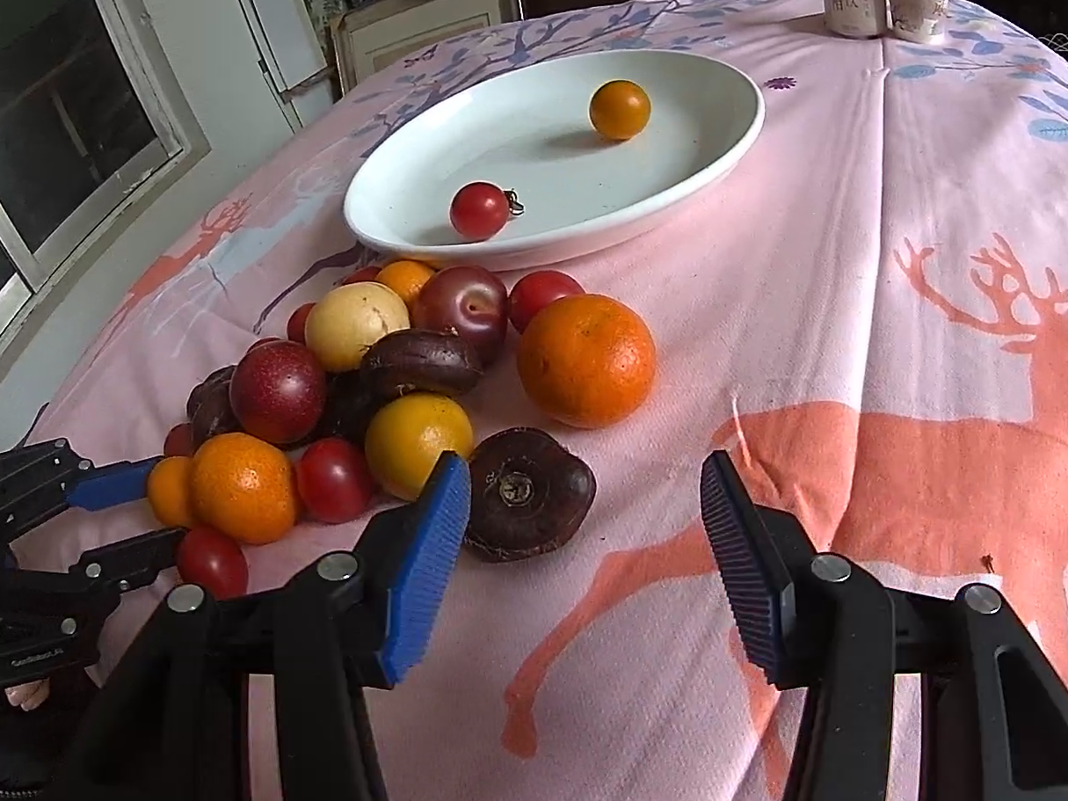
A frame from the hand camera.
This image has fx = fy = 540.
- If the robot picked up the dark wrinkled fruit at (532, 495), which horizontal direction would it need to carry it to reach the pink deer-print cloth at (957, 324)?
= right
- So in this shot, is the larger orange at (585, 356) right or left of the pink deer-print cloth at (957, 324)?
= left
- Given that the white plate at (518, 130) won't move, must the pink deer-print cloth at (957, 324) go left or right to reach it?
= left
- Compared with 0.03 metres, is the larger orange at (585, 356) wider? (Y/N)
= Y
